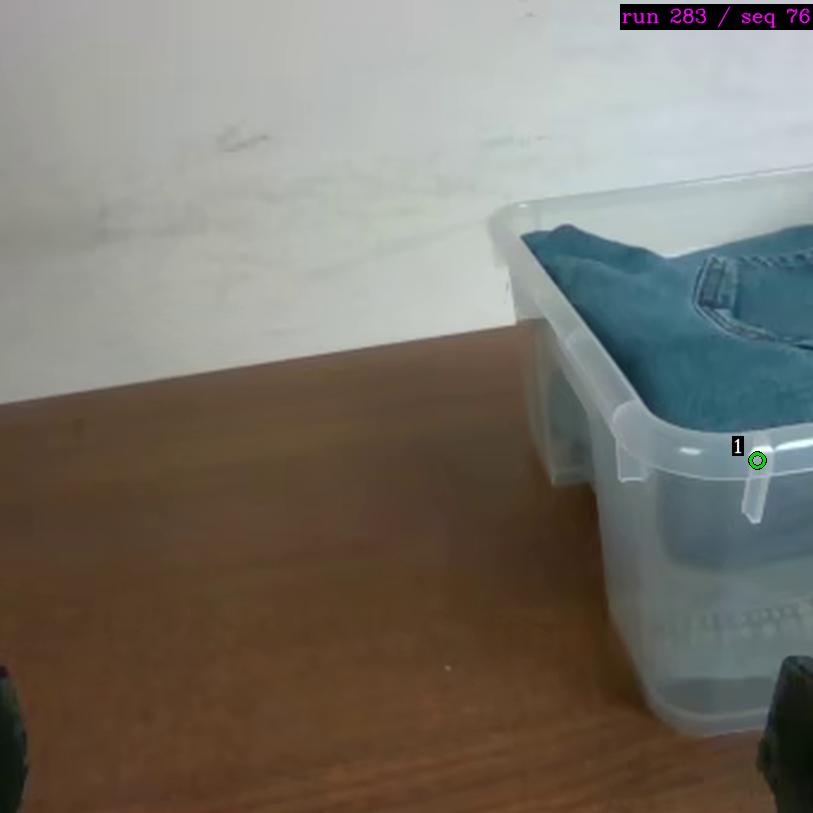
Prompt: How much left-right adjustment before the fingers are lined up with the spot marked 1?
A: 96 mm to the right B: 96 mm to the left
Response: A

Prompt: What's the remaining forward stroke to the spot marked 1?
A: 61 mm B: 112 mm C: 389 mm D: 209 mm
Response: B

